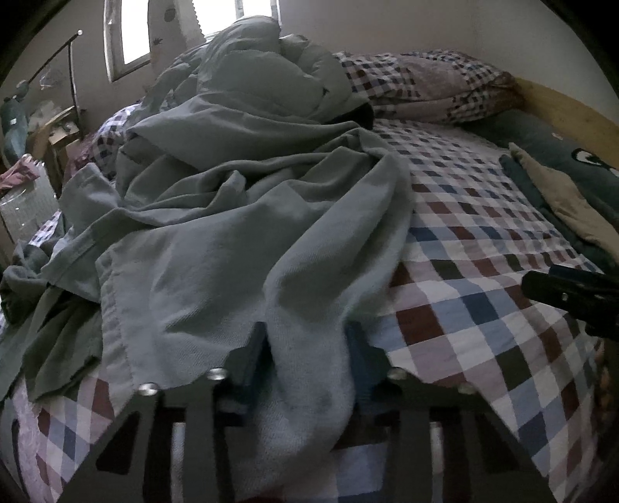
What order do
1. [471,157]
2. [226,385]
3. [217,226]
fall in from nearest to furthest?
[226,385]
[217,226]
[471,157]

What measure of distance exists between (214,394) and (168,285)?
9.4 cm

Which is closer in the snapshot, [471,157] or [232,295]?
[232,295]

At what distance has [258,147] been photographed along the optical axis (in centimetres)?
24.9

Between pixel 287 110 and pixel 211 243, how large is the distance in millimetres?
304

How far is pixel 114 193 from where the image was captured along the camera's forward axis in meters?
0.192

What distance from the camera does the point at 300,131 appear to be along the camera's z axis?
0.259m

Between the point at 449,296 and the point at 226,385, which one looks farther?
the point at 449,296

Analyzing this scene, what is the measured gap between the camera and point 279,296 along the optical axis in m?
0.121

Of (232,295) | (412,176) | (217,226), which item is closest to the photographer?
(232,295)

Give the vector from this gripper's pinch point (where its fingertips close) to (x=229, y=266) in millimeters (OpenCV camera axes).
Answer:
(-47, -37, 14)

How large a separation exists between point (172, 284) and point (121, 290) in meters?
0.054

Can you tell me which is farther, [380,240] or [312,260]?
[380,240]

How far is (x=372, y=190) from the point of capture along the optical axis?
0.648 ft

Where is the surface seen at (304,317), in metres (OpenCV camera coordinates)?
(0.000, 0.025, 0.121)

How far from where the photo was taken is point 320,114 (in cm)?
34.8

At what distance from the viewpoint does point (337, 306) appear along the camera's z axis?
0.133 meters

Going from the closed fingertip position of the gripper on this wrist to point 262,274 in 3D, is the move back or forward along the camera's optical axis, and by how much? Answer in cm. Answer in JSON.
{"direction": "forward", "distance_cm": 2.3}

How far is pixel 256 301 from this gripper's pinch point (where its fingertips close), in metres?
0.034

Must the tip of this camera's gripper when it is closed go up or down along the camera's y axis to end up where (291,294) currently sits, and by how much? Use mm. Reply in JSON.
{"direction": "up", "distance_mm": 21}

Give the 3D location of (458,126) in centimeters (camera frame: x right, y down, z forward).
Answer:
(61.5, -57.1, 68.2)

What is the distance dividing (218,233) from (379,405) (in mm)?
140

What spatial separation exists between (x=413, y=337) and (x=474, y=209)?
8.76 inches

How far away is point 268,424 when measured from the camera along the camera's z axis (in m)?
0.084

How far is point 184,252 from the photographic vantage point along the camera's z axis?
14.6 cm

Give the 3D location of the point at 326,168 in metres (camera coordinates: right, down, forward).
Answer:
(0.023, -0.109, 0.244)
